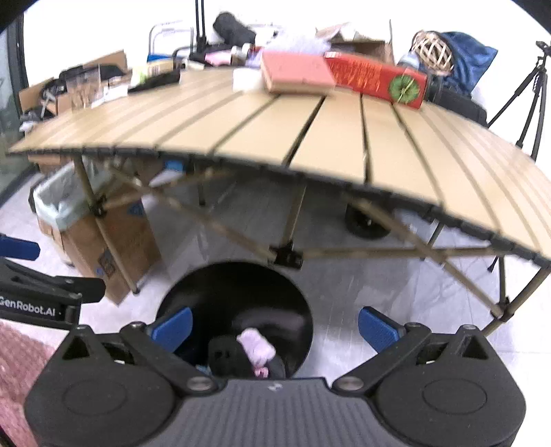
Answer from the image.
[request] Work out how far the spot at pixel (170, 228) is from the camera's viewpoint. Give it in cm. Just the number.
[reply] 84.2
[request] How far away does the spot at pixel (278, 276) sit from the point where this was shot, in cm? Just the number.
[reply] 39.3
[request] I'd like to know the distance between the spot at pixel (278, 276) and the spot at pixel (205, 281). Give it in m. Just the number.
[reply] 0.121
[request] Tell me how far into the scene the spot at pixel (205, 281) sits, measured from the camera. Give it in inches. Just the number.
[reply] 16.0
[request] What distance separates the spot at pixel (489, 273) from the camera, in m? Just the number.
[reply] 0.766
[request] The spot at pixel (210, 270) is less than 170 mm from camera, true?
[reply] Nope.
